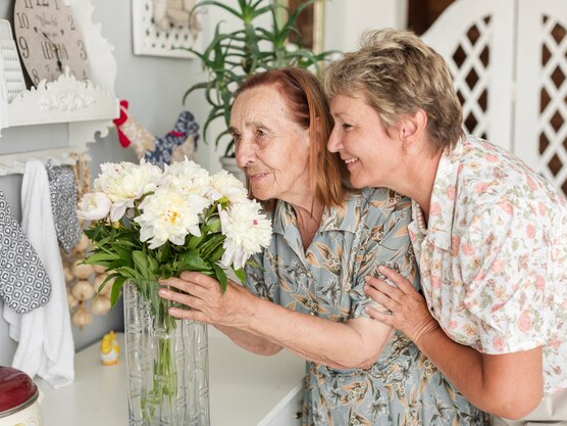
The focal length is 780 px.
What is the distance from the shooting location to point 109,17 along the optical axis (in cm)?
209

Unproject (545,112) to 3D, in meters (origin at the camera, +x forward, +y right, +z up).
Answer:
(3.62, 1.22, 0.47)

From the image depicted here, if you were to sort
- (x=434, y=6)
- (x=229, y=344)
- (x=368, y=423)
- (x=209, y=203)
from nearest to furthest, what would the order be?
1. (x=209, y=203)
2. (x=368, y=423)
3. (x=229, y=344)
4. (x=434, y=6)

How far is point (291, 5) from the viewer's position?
3547 mm

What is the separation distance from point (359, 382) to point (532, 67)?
7.85 feet

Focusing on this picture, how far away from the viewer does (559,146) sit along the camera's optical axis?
3700mm

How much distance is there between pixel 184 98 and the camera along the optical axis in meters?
2.33

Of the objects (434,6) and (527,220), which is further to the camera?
(434,6)

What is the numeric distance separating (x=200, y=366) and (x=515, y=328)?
1.87 ft

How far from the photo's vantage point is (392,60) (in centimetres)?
143

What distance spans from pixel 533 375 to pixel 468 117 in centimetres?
352

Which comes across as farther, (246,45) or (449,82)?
(246,45)

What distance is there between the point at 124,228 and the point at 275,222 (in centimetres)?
43

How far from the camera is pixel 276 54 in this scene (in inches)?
91.3

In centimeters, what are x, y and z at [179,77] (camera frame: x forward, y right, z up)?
(251, -34, 44)

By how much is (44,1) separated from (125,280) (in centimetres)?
73

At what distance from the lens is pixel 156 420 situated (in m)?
1.43

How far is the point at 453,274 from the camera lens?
1421mm

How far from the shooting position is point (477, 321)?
1.39 m

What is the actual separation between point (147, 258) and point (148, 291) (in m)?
0.07

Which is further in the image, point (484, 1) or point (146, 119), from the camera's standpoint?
point (484, 1)

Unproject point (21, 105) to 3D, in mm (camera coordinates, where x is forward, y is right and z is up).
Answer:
(1523, -515, 211)

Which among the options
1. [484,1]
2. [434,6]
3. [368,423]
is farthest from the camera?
[434,6]
